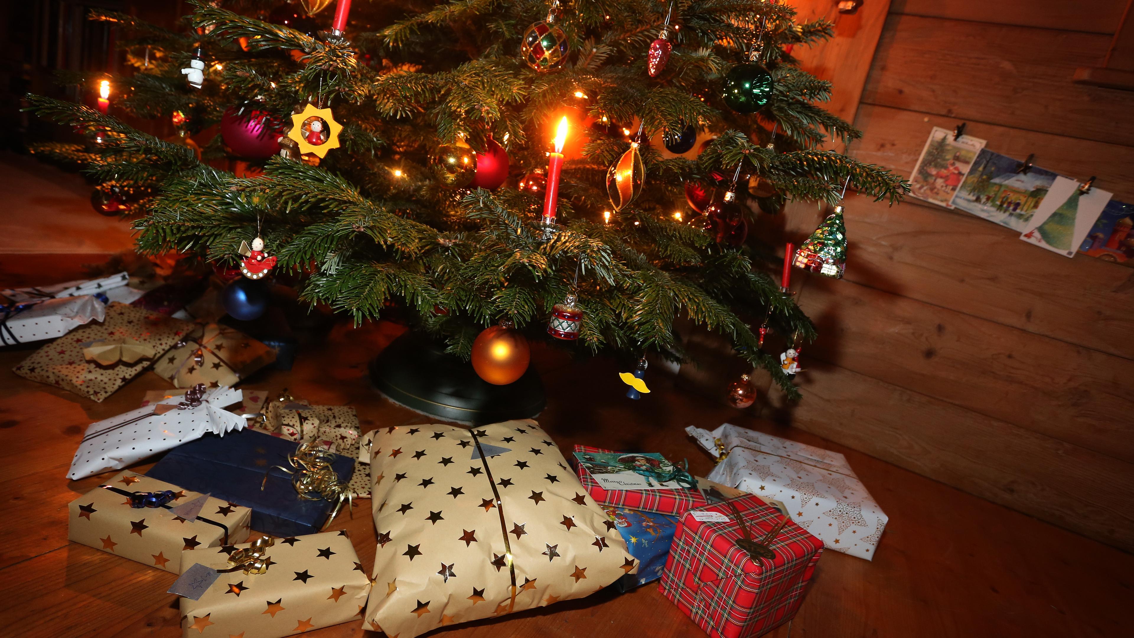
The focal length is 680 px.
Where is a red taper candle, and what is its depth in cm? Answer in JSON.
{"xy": [555, 174], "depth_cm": 73.4}
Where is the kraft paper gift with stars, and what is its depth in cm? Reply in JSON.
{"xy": [153, 523], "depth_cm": 66.9}
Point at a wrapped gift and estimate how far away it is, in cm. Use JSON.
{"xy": [251, 478], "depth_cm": 77.1}
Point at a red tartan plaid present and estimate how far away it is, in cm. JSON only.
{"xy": [646, 495], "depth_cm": 83.5}
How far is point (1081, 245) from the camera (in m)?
1.15
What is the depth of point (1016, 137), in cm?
117.5
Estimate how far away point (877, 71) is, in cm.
127.1
